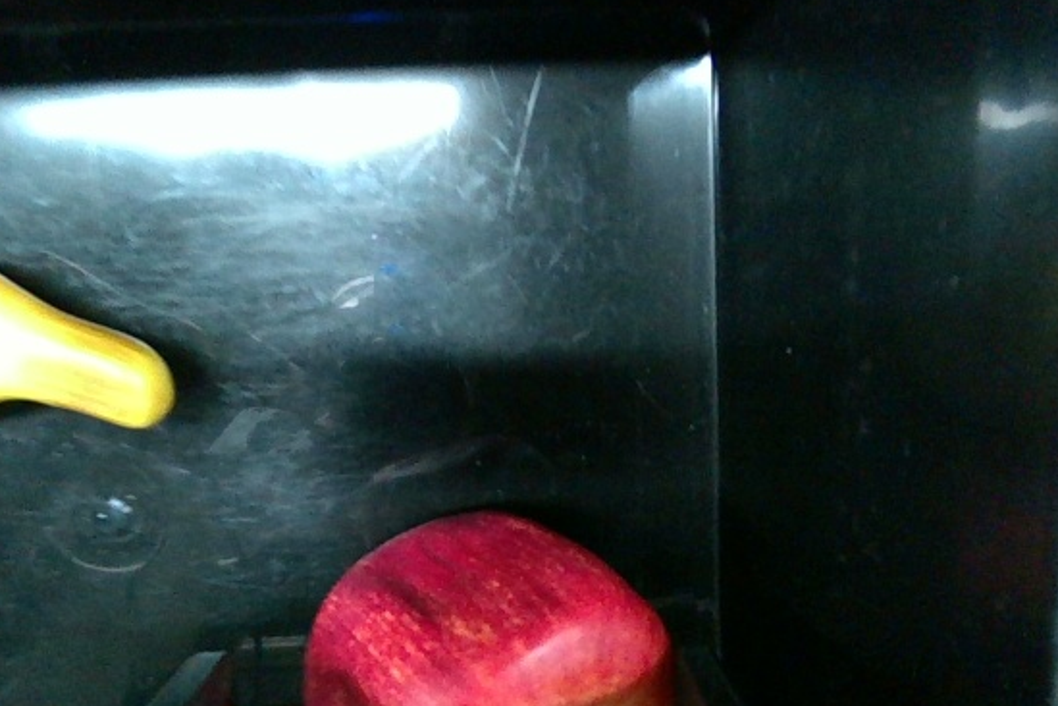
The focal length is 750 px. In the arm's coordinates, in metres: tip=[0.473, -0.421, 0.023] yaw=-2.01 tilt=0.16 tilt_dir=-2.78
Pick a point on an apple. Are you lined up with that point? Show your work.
Apple: at (488, 674)
Spot straight below the gripper: (456, 667)
Offset right in the picture ≈ 0.004 m
Offset up in the picture ≈ 0.020 m
Picture right, in the arm's axes = (cos(yaw), sin(yaw)) = (cos(-2.01), sin(-2.01)) = (-0.425, -0.905)
Picture up, in the arm's axes = (-sin(yaw), cos(yaw)) = (0.905, -0.425)
Move = offset right × picture right + offset up × picture up = 0.004 × (-0.425, -0.905) + 0.020 × (0.905, -0.425) = (0.016, -0.012) m
Target = tip + move = (0.473, -0.421) + (0.016, -0.012) = (0.489, -0.433) m
Distance to move = √(0.016² + (-0.012)²) = 0.02000 m
Lined up (within 0.02 m)? 0.02000 ≥ 0.02, so no
